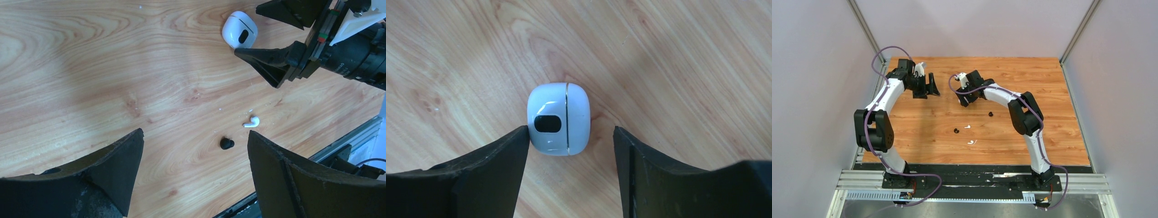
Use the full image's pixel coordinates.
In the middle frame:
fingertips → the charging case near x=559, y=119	0.02 meters.
